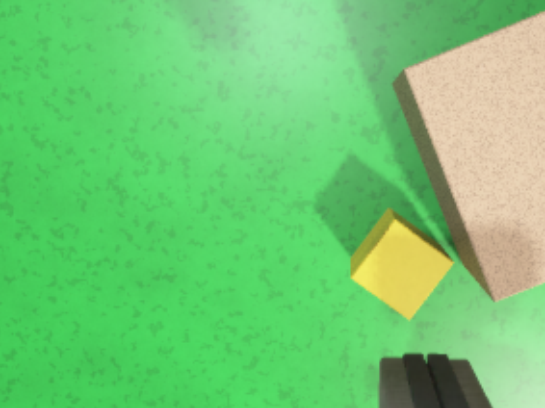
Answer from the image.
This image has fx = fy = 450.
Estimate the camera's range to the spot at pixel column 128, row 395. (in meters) Roughly 0.294 meters.
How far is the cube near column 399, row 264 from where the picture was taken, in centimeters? 21.7 centimeters, roughly.
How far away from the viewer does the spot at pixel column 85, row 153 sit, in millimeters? Around 276 millimeters.
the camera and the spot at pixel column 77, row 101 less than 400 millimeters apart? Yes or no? Yes.
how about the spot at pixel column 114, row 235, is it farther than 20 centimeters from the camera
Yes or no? Yes.
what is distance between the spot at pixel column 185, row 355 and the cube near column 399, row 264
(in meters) The distance is about 0.142 meters.
